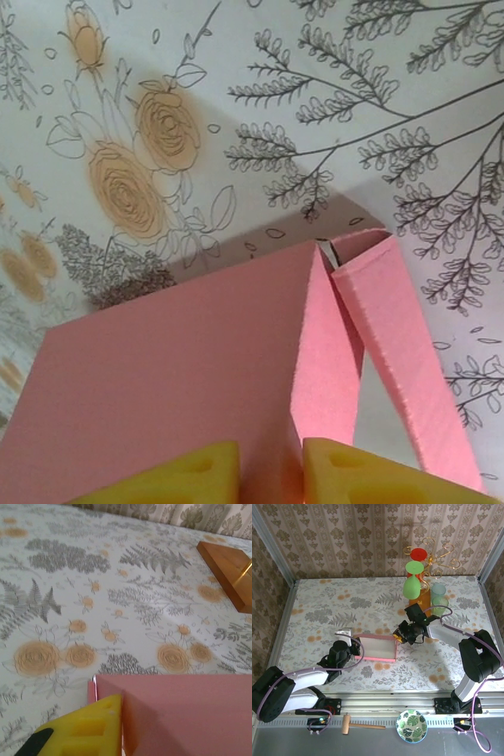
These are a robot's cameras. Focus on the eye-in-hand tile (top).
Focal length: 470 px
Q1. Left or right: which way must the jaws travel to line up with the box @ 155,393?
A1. left

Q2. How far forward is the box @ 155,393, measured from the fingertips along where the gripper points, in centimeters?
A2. 4.8 cm

